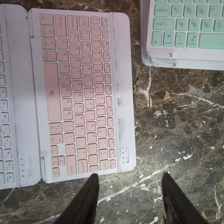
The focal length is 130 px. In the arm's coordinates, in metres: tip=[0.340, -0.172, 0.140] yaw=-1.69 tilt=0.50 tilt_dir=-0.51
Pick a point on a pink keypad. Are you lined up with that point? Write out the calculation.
Pink keypad: at (84, 93)
Going straight down, the gripper lands at: (114, 139)
Error right in the image: about -0.049 m
Error up in the image: about 0.075 m
Image right, in the arm's axes = (cos(yaw), sin(yaw)) = (cos(-1.69), sin(-1.69)) = (-0.119, -0.993)
Image up, in the arm's axes = (-sin(yaw), cos(yaw)) = (0.993, -0.119)
Move = error right * image right + error up * image up = -0.049 * (-0.119, -0.993) + 0.075 * (0.993, -0.119) = (0.080, 0.040) m
Target = tip + move = (0.340, -0.172) + (0.080, 0.040) = (0.420, -0.132) m
Distance to move = sqrt(0.080^2 + 0.040^2) = 0.089 m
Lined up (within 0.02 m)? 0.089 >= 0.02, so no
